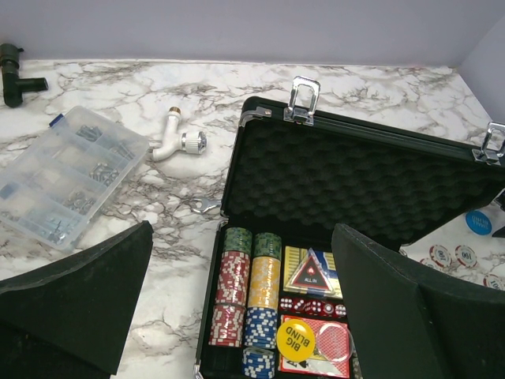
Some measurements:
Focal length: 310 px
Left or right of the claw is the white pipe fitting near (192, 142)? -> left
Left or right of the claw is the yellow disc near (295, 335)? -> right
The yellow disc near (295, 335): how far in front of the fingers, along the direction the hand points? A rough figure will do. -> around 3 centimetres
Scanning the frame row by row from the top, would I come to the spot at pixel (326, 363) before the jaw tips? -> no
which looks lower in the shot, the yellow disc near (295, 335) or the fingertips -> the yellow disc near (295, 335)
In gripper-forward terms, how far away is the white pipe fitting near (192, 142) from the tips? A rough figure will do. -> around 31 centimetres
